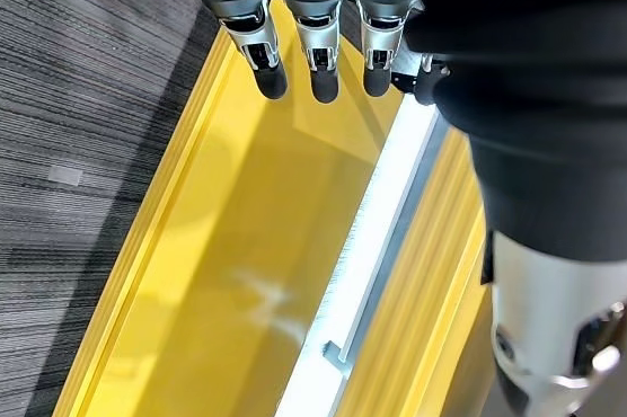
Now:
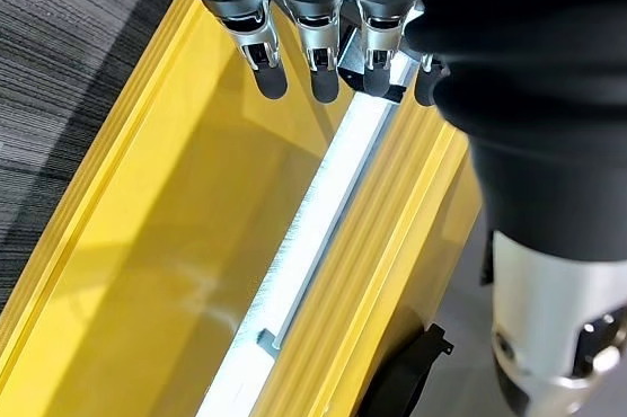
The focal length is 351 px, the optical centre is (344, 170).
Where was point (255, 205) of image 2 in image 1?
[312, 216]
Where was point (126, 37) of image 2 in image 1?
[184, 63]
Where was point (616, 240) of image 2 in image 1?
on the gripper
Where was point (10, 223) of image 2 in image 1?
[92, 245]
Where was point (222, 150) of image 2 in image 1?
[277, 163]
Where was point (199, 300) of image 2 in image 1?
[266, 312]
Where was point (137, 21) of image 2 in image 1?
[192, 47]
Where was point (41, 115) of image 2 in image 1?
[113, 143]
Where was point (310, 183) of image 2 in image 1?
[365, 190]
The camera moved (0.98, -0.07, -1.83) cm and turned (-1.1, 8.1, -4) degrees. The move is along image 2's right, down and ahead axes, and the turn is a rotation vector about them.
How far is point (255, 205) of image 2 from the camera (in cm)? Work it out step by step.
Same point in image 1: (312, 216)
Lens distortion: small
Corrected for the turn = (312, 216) rotated by (1.1, -8.1, 4) degrees = (258, 206)
Disparity in x = 258 - 255 = 3 px, too small to triangulate
Estimated depth ~ 69.0 cm
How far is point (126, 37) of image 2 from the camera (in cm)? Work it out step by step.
Same point in image 1: (184, 63)
Lens distortion: small
Corrected for the turn = (184, 63) rotated by (1.1, -8.1, 4) degrees = (127, 33)
Disparity in y = 33 - 37 = -4 px, too small to triangulate
Estimated depth ~ 63.2 cm
